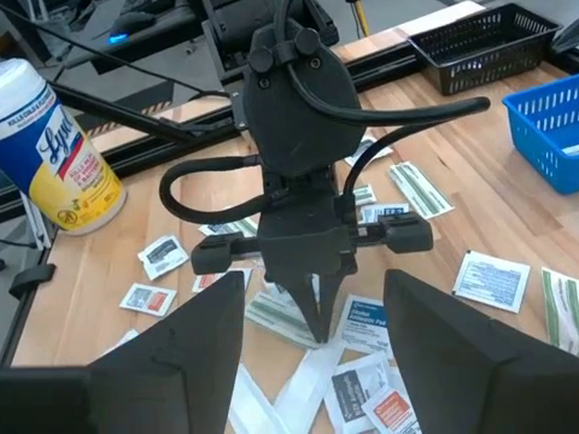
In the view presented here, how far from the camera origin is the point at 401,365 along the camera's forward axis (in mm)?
94

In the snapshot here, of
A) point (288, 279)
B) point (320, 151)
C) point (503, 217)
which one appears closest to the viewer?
point (320, 151)

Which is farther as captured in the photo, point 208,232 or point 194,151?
point 194,151

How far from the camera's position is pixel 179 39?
3.165ft

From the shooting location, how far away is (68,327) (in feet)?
1.385

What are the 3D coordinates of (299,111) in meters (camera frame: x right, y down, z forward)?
(0.005, -0.055, 0.206)

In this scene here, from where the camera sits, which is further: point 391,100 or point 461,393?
point 391,100

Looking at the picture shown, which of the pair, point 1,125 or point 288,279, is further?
point 1,125

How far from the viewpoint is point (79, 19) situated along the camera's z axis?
4.373 m

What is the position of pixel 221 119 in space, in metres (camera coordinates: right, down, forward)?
(-0.111, -0.158, 0.632)

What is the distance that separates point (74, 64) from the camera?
954 millimetres

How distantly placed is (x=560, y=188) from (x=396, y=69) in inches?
12.03

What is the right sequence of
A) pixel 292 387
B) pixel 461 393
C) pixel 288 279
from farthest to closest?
1. pixel 292 387
2. pixel 288 279
3. pixel 461 393

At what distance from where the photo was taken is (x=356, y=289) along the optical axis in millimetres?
358

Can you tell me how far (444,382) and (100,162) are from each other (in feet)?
1.776

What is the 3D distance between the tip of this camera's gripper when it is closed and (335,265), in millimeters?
138

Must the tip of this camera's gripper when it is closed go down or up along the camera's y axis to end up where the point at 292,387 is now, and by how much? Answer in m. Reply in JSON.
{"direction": "down", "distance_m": 0.117}

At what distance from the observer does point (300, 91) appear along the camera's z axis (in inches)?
7.85

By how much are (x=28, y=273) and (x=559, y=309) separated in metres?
0.577

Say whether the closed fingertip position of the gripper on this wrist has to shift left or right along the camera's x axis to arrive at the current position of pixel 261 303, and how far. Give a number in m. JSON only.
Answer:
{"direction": "left", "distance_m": 0.035}

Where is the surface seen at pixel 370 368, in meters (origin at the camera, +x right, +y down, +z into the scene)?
(0.063, 0.118, 0.304)

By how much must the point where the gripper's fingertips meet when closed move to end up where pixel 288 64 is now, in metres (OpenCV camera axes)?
(-0.008, -0.096, 0.089)

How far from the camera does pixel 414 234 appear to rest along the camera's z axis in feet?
0.896

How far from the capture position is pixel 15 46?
4.637 metres

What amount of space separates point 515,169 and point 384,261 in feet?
0.570

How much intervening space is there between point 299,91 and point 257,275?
0.239 m

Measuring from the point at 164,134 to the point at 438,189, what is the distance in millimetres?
392
